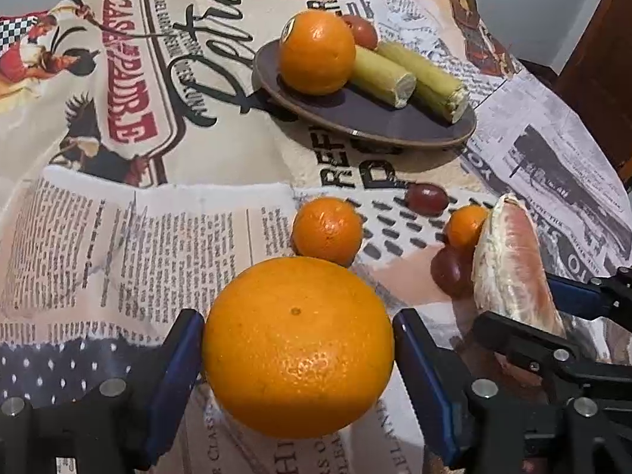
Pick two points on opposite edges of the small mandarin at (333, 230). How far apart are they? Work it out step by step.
Physical size ≈ 3.7 cm
Edges: (294, 220), (363, 238)
Size in pixels = sqrt((363 - 294)^2 + (238 - 220)^2) = 71 px
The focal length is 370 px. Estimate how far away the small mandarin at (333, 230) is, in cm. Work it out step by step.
Depth = focal length * physical size / size in pixels = 370 * 3.7 / 71 = 19.3 cm
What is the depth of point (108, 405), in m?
0.07
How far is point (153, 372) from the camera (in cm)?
8.0
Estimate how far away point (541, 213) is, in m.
0.26
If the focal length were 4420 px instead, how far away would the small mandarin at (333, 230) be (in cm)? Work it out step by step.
Depth = focal length * physical size / size in pixels = 4420 * 3.7 / 71 = 230.3 cm
